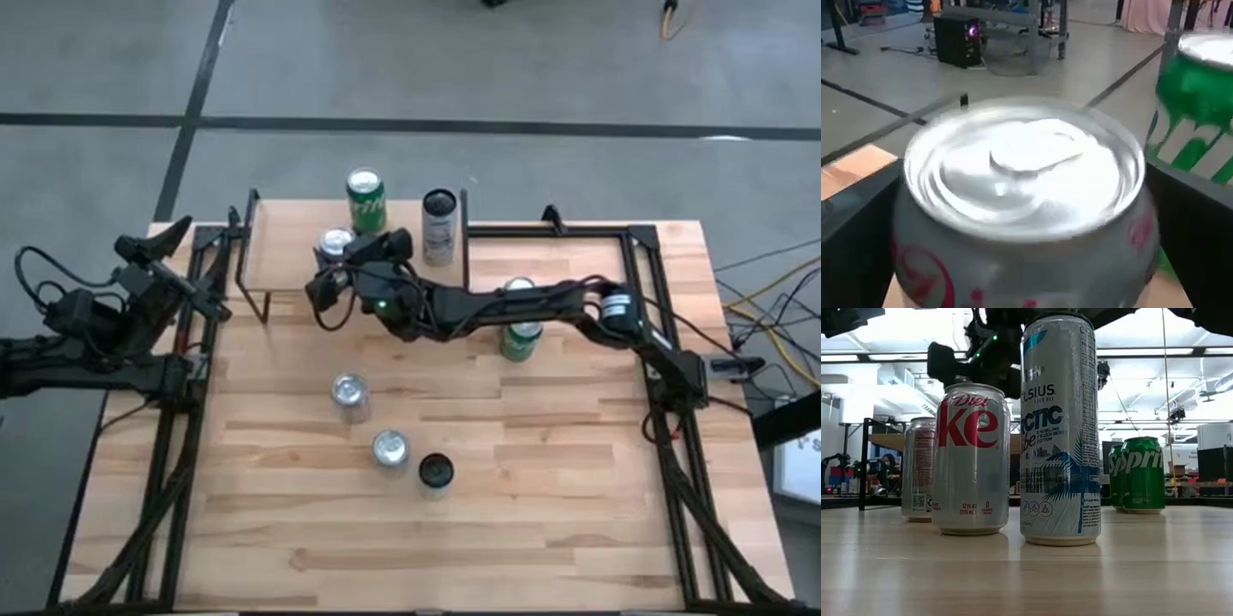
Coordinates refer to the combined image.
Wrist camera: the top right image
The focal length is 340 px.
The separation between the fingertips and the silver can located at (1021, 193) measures 3.5 centimetres.
